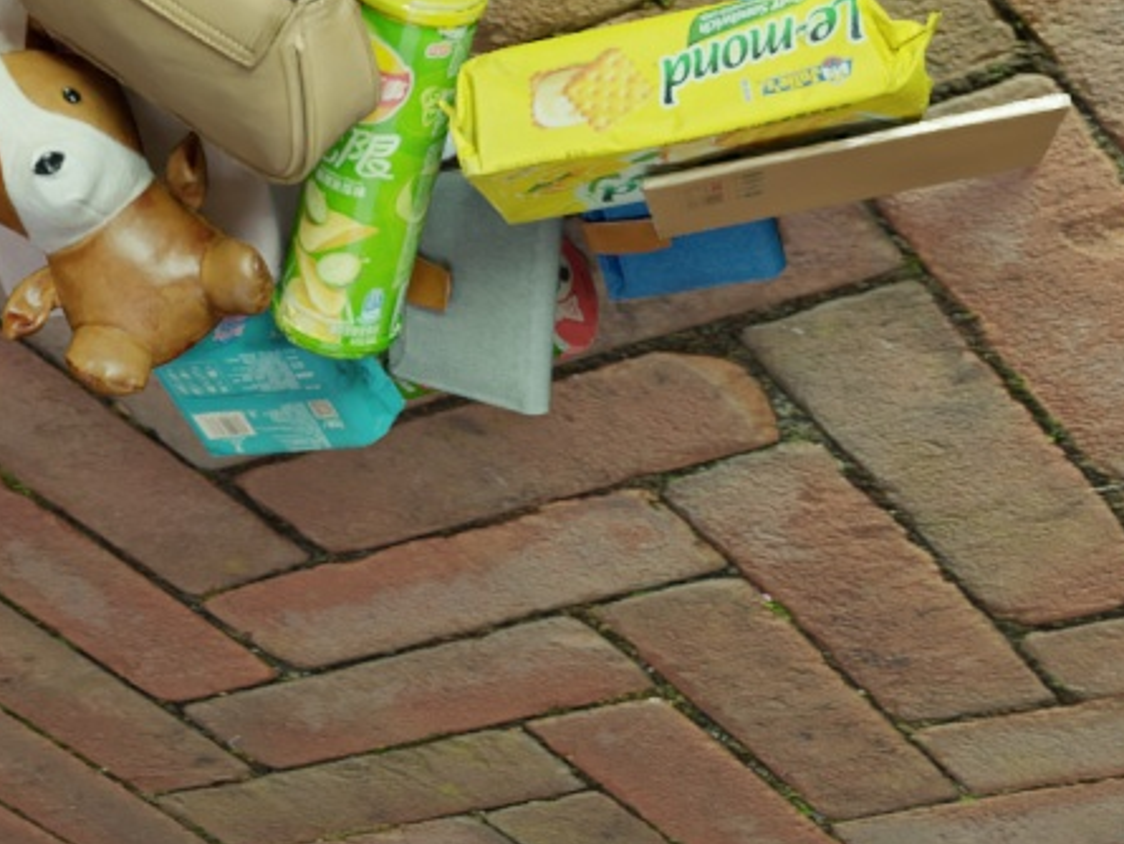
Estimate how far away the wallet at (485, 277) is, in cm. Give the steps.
Endpoints: (462, 173), (403, 383)
Actual span ≈ 12.2 cm
Apparent span = √((462 - 403)² + (383 - 173)²) = 218 px
Focal length ≈ 2320 px
Distance = focal length · actual span / apparent span = 2320 · 12.2 / 218 = 129.8 cm
